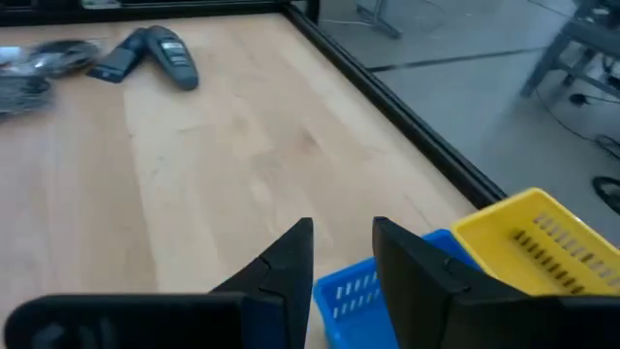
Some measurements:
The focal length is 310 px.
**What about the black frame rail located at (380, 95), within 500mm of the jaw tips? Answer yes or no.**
Yes.

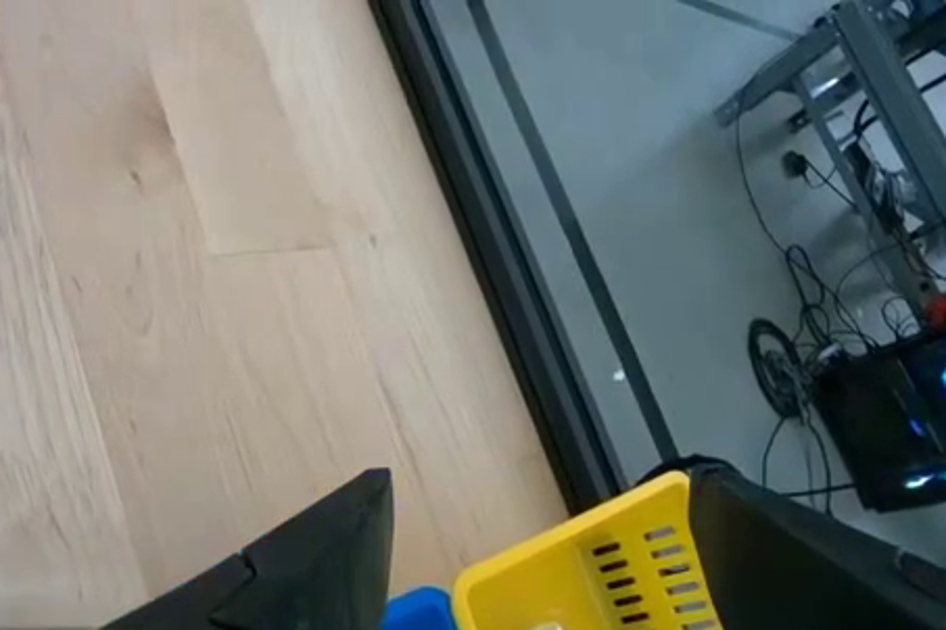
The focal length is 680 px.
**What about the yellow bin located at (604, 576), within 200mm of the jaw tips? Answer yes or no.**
Yes.

